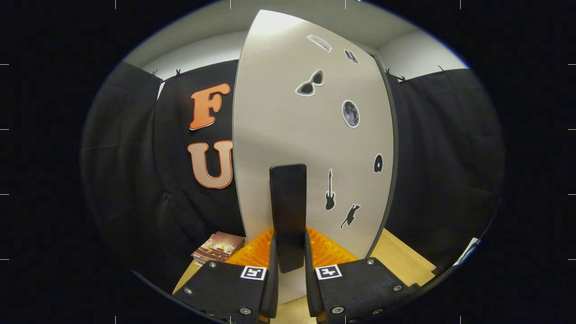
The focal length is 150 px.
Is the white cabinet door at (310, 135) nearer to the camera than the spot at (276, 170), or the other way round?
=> The spot at (276, 170), it seems.
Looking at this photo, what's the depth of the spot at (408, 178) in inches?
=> The camera is 34.7 in from the spot at (408, 178).
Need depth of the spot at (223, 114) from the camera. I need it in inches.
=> The camera is 24.8 in from the spot at (223, 114).
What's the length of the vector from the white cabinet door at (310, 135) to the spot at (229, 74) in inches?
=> Around 33.3 in.
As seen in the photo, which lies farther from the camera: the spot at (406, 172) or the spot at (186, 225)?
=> The spot at (406, 172) is further.
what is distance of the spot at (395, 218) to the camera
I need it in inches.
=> The spot at (395, 218) sits about 37.3 in away.
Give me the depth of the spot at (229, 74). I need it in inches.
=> Depth: 24.8 in.
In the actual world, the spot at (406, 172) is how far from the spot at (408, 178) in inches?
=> It's about 2.6 in.
